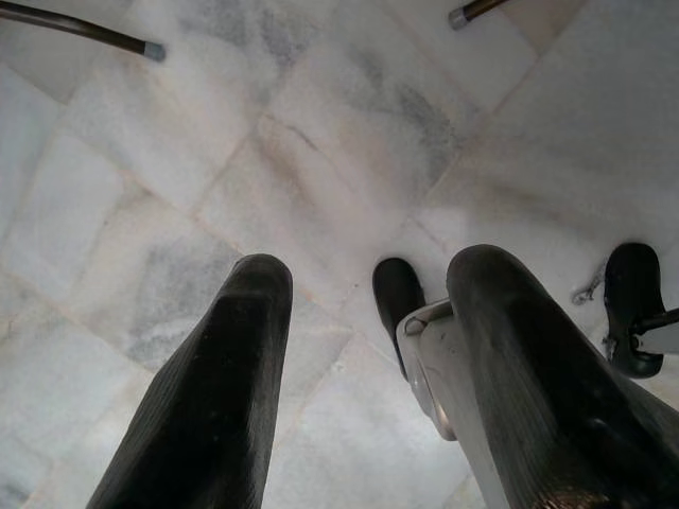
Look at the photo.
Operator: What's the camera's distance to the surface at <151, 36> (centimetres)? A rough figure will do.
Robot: 66 centimetres.
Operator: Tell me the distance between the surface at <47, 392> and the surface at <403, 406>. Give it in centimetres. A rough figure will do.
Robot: 58 centimetres.
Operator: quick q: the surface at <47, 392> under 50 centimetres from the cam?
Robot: No.
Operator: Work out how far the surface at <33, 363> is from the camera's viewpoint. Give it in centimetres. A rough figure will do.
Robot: 71 centimetres.
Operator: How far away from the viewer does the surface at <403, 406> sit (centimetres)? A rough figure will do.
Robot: 65 centimetres.
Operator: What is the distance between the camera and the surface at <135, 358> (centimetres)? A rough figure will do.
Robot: 69 centimetres.
